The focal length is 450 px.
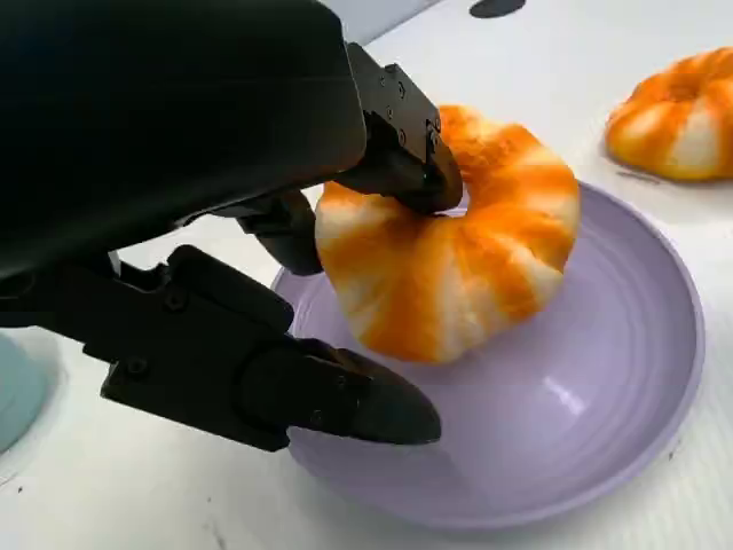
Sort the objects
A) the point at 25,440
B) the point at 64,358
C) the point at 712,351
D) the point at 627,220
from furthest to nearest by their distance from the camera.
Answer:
the point at 64,358 > the point at 25,440 > the point at 627,220 > the point at 712,351

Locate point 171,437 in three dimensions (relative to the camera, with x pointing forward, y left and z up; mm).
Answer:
(235, 106, -85)

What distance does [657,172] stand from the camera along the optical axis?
0.264 metres

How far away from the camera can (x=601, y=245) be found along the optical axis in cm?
23.4

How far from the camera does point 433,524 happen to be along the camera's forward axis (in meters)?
0.156

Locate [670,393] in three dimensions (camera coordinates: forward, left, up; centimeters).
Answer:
(16.9, -11.3, -4.4)

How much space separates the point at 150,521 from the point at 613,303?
24.2 cm

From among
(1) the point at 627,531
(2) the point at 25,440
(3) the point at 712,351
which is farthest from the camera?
(2) the point at 25,440

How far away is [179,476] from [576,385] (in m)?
0.192

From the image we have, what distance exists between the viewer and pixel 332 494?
0.644 feet

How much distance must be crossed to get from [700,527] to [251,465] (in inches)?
7.19

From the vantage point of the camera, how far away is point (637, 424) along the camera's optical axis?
16.9cm

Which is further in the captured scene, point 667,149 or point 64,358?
point 64,358

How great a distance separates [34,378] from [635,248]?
13.61 inches

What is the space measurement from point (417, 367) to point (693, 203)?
0.592ft

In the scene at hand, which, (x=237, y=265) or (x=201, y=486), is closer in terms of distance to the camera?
(x=201, y=486)

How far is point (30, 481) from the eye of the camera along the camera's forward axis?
0.239 metres

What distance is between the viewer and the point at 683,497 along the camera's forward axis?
0.538ft

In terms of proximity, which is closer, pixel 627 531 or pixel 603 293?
pixel 627 531

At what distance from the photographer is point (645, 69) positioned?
0.338 m

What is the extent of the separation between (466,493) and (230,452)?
0.383ft

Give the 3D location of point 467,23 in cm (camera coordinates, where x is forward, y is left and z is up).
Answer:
(46.6, -9.9, 26.5)

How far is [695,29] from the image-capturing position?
14.02 inches
